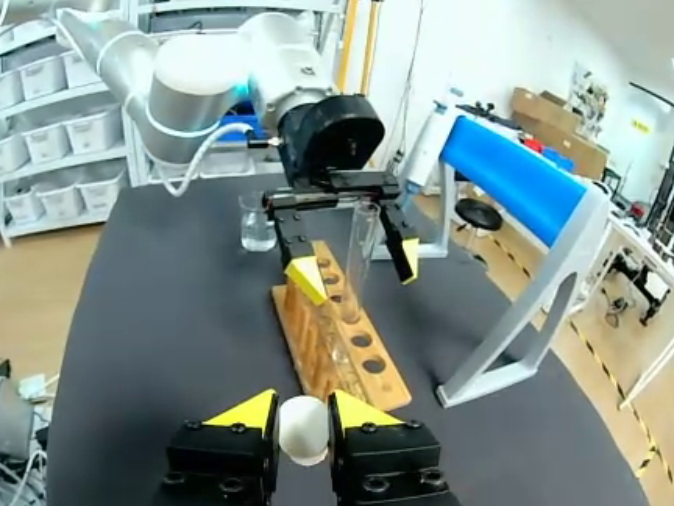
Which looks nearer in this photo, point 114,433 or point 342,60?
point 114,433

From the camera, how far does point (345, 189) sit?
0.299 metres

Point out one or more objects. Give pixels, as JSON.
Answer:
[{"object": "stopper", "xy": [303, 431]}, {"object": "clear beaker", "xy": [255, 222]}]

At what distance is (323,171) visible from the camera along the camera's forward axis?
29.3 cm

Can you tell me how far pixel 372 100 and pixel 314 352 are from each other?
8.198 ft

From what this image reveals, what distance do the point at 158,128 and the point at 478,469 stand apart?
532mm

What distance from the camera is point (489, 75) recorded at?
2599mm

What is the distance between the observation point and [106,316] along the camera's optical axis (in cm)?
37.0

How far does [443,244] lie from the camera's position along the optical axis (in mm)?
588

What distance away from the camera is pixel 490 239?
2.401 meters

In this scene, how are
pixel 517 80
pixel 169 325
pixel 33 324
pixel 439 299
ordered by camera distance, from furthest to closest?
pixel 517 80 > pixel 33 324 > pixel 439 299 > pixel 169 325

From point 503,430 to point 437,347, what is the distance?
14.6cm

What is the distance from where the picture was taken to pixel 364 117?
245 millimetres

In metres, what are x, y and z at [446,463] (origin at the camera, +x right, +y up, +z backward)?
(0.122, -0.217, -0.282)

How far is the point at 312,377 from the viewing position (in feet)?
1.088

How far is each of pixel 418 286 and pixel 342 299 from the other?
21.4cm

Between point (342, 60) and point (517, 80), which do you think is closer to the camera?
point (342, 60)

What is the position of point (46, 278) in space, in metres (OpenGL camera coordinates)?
(-1.662, -0.118, -1.341)
